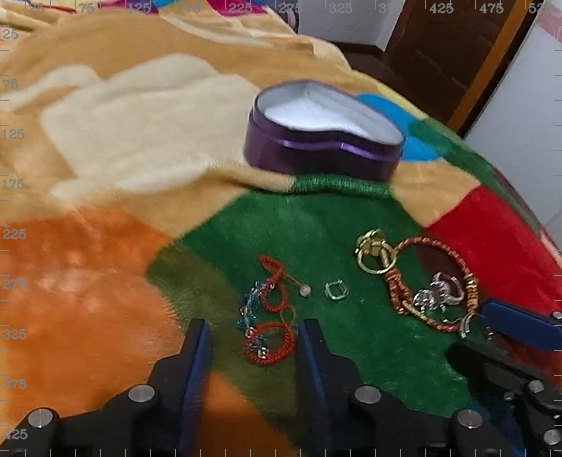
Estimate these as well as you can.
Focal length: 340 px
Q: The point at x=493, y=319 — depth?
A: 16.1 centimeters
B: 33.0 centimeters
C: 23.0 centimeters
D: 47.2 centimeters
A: A
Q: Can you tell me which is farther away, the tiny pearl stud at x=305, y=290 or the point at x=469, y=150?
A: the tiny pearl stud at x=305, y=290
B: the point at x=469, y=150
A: B
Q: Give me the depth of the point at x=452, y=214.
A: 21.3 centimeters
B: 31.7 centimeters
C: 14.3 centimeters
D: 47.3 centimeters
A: A
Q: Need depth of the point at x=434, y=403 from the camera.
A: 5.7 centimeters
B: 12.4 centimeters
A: B
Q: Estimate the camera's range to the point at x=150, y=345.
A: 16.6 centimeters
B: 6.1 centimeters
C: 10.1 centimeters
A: C
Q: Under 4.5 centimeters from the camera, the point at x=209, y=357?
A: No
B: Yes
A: A
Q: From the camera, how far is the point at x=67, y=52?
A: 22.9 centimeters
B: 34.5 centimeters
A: A
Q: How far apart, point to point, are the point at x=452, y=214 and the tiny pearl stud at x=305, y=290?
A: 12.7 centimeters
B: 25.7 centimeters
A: A
